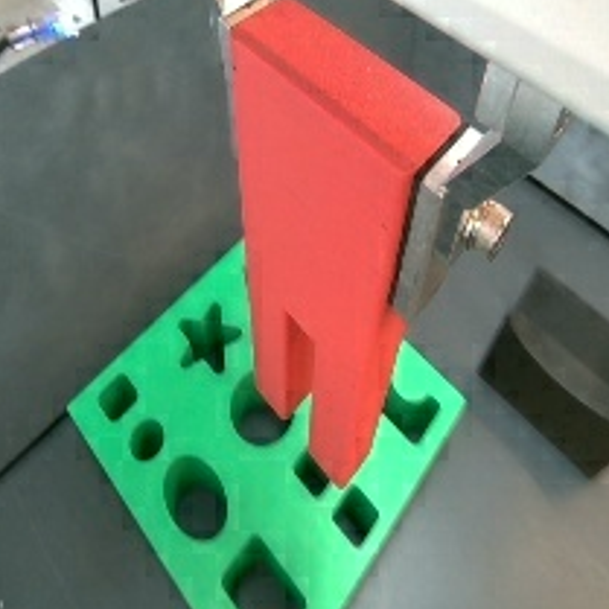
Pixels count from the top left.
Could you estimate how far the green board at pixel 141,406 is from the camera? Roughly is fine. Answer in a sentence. That's 14 inches.
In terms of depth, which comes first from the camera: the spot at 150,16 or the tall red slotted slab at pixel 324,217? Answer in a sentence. The tall red slotted slab at pixel 324,217 is closer to the camera.
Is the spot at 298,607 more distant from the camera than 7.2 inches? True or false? true
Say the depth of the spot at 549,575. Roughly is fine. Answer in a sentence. The camera is 14 inches from the spot at 549,575.
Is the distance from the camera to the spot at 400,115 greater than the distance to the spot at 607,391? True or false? false
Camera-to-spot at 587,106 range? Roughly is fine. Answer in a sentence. It's roughly 3 inches from the lens.
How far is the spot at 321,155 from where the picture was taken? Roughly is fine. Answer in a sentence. That's 5 inches.
